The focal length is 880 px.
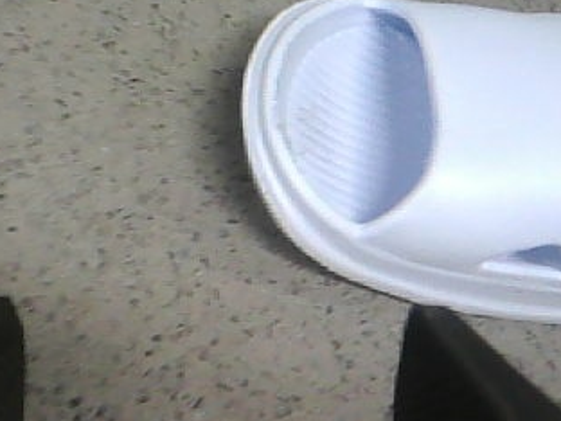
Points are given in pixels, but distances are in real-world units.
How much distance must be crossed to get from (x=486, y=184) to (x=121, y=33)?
114mm

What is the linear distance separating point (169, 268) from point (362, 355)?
0.06m

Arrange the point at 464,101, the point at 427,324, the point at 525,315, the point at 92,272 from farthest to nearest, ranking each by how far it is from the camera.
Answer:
1. the point at 525,315
2. the point at 464,101
3. the point at 92,272
4. the point at 427,324

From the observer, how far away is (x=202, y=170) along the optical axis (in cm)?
25.6

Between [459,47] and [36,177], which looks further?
[459,47]

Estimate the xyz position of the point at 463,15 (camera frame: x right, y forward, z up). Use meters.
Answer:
(0.056, 0.271, 0.060)

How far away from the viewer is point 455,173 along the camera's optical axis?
24.0 cm

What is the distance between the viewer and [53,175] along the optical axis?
234 millimetres

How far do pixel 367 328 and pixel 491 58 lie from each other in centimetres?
8.6

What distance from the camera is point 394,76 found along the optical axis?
26.4 cm

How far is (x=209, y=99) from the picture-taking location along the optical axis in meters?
0.27

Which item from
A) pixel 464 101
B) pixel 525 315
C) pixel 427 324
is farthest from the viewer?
pixel 525 315

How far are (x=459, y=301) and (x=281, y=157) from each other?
71 millimetres

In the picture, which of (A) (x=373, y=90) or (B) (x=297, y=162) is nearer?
(B) (x=297, y=162)

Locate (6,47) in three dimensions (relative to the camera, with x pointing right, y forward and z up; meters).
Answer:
(-0.077, 0.242, 0.045)

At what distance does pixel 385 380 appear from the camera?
0.26 metres

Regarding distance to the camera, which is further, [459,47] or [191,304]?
[459,47]

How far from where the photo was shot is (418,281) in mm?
255

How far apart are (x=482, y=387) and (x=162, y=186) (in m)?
0.16

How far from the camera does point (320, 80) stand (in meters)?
0.26

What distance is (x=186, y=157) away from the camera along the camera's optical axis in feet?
0.83

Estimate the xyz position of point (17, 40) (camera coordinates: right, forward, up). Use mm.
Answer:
(-75, 244, 48)

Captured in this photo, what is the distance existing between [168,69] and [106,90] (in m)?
0.02
